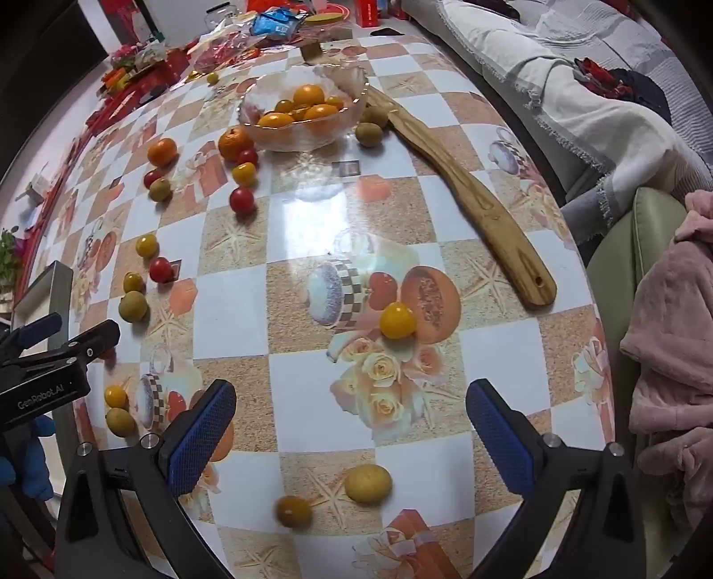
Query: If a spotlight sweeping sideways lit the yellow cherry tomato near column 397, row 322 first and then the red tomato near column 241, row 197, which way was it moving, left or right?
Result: left
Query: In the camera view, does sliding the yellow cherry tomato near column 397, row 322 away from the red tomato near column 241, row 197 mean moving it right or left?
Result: right
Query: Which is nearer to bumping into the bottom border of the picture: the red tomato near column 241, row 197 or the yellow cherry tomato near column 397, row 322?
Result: the yellow cherry tomato
